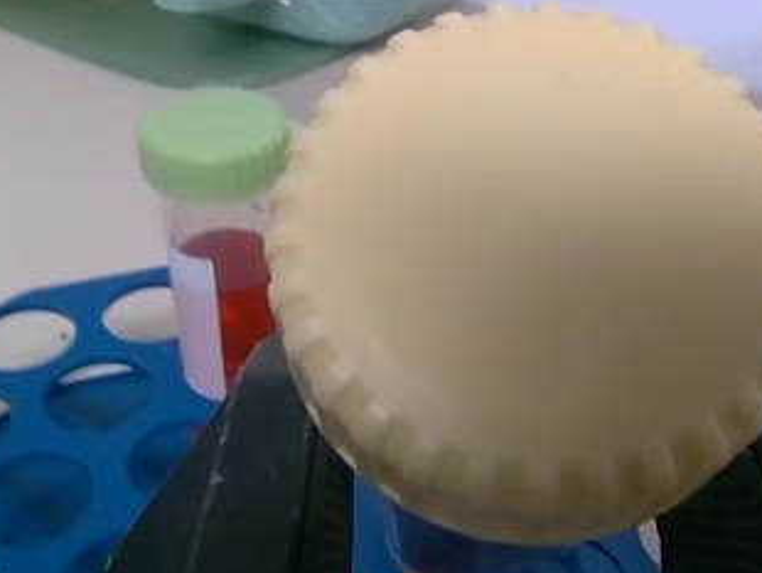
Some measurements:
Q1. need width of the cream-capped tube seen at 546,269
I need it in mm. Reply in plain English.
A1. The breadth of the cream-capped tube seen at 546,269 is about 37 millimetres.

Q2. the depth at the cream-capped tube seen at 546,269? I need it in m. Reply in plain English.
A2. The cream-capped tube seen at 546,269 lies at roughly 0.063 metres from the camera.

